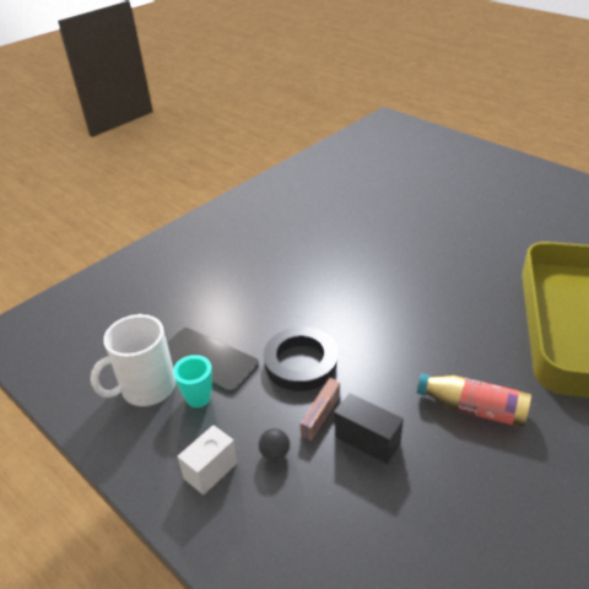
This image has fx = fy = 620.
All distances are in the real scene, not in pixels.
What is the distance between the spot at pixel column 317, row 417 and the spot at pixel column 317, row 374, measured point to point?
0.08m.
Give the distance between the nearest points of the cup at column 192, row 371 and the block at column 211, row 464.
0.07m.
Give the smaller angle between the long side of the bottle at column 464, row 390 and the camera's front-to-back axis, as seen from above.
66 degrees.
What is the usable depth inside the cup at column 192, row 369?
0.06m.
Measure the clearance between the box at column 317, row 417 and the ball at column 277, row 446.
0.02m.
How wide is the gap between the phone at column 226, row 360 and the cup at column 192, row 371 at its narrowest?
0.01m.
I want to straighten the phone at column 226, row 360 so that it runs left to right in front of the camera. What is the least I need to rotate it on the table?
33 degrees.
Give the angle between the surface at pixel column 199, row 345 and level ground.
0 degrees.
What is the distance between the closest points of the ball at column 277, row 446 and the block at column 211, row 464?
0.03m.
